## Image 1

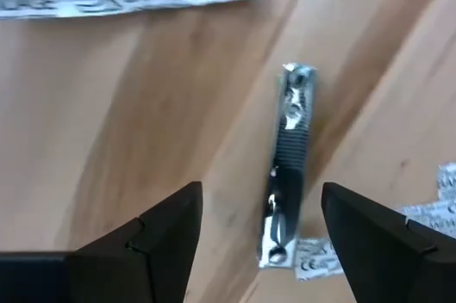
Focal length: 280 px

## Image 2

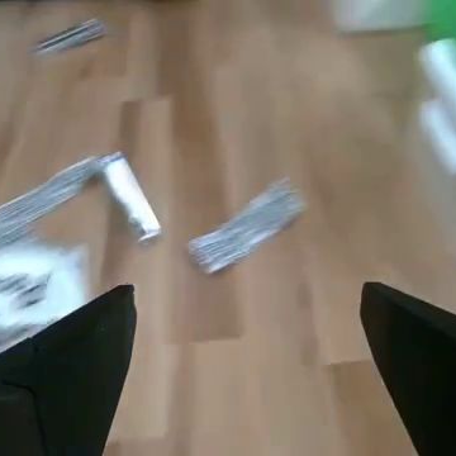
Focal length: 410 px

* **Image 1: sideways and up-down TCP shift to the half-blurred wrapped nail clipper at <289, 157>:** 0.4 inches to the right, 0.6 inches up
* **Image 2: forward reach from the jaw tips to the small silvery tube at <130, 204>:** 7.0 inches
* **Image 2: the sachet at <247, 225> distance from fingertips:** 6.7 inches
